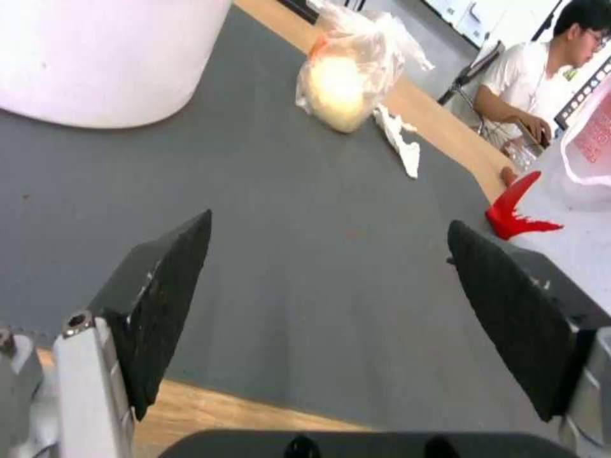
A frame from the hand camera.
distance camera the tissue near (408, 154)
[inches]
About 16.1 in

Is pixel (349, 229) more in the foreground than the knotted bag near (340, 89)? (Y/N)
Y

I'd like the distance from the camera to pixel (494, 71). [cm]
About 189.4 cm

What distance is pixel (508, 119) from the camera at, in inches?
About 69.6 in

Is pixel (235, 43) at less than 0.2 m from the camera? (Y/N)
N

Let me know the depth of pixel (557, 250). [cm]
About 35.2 cm

